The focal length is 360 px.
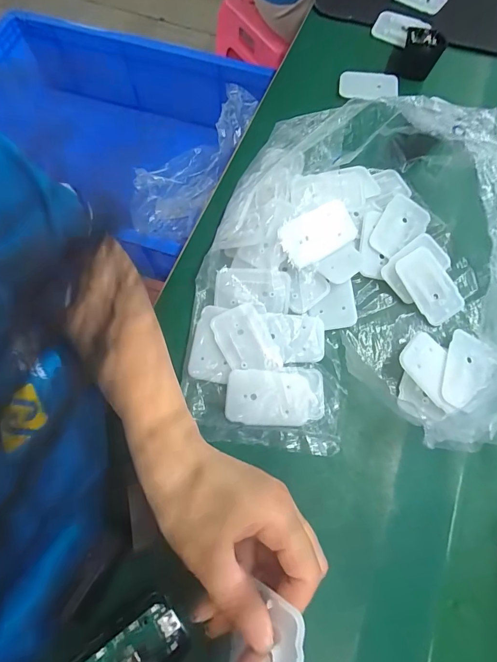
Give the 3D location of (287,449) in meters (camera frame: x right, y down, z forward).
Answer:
(0.032, 0.097, 0.301)

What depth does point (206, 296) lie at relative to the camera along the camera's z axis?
1.132ft

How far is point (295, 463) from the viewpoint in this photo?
0.30 metres

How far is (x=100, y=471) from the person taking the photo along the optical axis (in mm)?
256

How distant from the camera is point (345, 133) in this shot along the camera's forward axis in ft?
1.12

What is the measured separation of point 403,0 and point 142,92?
0.49m

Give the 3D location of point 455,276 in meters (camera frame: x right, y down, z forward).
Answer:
(0.200, -0.053, 0.351)

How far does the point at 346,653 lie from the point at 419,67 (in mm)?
587

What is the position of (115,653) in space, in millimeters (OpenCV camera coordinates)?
(-86, 208, 239)

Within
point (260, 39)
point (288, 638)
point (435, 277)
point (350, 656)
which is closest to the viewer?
point (288, 638)

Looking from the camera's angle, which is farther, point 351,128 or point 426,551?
point 351,128

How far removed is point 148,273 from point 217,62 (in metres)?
0.40

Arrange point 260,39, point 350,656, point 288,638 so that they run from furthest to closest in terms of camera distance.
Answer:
1. point 260,39
2. point 350,656
3. point 288,638

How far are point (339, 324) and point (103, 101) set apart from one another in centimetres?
75.5

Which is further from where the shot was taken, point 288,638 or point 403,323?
point 403,323

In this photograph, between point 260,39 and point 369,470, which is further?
point 260,39

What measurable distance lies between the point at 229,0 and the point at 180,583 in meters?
1.06

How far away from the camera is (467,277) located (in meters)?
0.35

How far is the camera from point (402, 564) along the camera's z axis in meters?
0.28

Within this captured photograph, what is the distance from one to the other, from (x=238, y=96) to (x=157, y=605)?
0.65m

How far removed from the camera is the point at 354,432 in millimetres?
306

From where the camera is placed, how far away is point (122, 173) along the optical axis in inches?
36.62

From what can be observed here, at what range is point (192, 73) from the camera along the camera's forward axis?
65.4 cm
